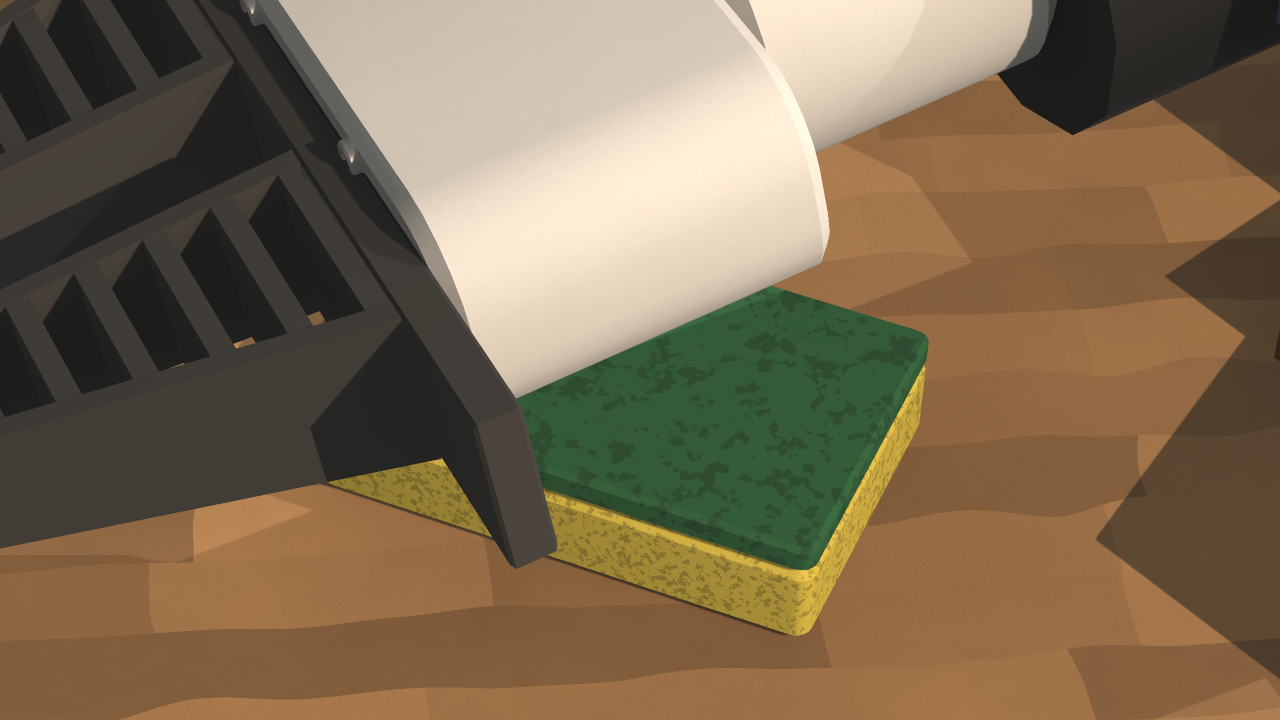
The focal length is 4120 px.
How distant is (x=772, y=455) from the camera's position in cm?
75.7

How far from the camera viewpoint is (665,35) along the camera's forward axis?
0.49 meters

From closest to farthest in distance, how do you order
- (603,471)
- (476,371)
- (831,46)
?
(476,371), (831,46), (603,471)

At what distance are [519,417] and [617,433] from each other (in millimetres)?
306

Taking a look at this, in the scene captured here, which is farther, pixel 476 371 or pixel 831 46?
pixel 831 46

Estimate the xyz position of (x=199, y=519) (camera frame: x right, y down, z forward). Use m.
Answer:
(-0.083, 0.030, 0.774)

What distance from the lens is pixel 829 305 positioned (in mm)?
787

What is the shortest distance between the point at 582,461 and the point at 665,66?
0.28 m

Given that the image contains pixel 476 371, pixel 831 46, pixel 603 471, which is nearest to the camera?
pixel 476 371

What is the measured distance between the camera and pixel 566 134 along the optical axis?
1.570 ft

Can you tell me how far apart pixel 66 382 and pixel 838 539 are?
303 millimetres

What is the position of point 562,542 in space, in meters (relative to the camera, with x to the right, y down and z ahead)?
(-0.014, 0.034, 0.763)

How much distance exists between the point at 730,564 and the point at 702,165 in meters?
0.28

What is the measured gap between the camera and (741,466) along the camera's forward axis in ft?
2.48

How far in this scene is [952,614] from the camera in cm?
76.3

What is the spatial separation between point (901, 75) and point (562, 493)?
25.7cm

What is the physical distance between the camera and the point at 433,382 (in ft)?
1.53

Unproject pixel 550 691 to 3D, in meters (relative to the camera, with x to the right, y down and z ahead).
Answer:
(-0.016, 0.060, 0.746)

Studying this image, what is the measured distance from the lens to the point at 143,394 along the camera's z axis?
468 mm

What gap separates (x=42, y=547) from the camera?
76.7 centimetres

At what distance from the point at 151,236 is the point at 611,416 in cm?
28.2
